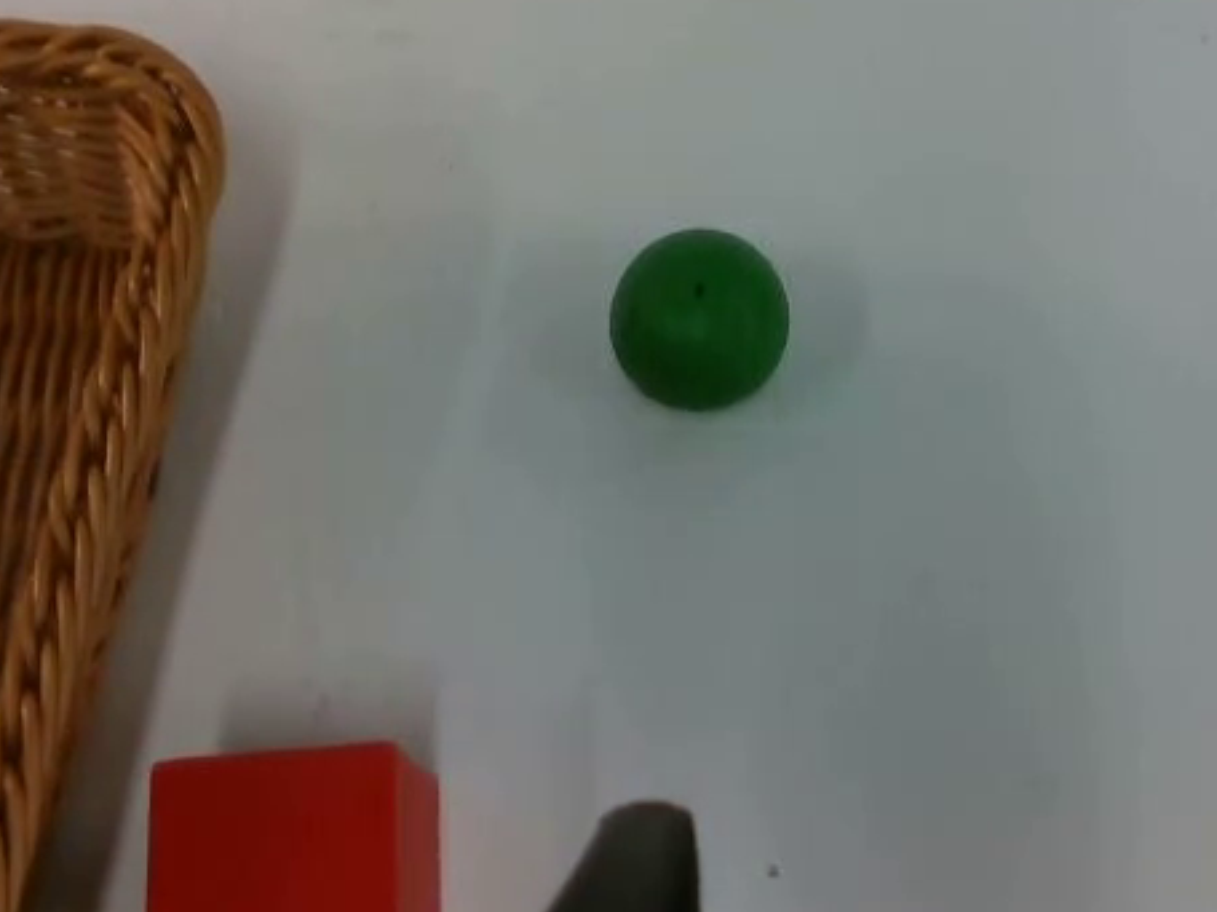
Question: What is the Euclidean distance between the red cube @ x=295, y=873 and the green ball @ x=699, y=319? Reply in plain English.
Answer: As the crow flies, the red cube @ x=295, y=873 to the green ball @ x=699, y=319 is 15.2 centimetres.

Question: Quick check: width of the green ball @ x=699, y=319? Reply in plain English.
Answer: For the green ball @ x=699, y=319, the width is 4.3 centimetres.

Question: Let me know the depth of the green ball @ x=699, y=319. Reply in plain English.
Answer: The photo places the green ball @ x=699, y=319 at a depth of 38.6 centimetres.

